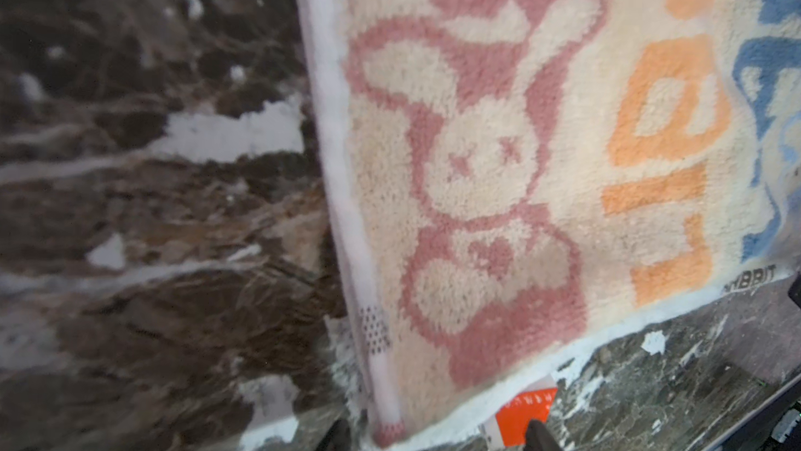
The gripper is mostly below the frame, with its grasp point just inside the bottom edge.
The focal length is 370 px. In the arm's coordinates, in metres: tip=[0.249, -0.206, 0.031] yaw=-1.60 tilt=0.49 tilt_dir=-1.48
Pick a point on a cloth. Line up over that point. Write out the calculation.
Cloth: pixel (589, 74)
Going straight down, the gripper lands at: (416, 415)
Gap right in the image ≈ 0.052 m
Gap up in the image ≈ 0.082 m
Image right, in the arm's axes = (cos(yaw), sin(yaw)) = (cos(-1.60), sin(-1.60)) = (-0.029, -1.000)
Image up, in the arm's axes = (-sin(yaw), cos(yaw)) = (1.000, -0.029)
Move = gap right · image right + gap up · image up = 0.052 · (-0.029, -1.000) + 0.082 · (1.000, -0.029) = (0.080, -0.054) m
Target = tip + move = (0.249, -0.206) + (0.080, -0.054) = (0.329, -0.260) m
Length of the move = √(0.080² + (-0.054)²) = 0.097 m
Lined up to begin with (within 0.02 m)? 0.097 ≥ 0.02, so no
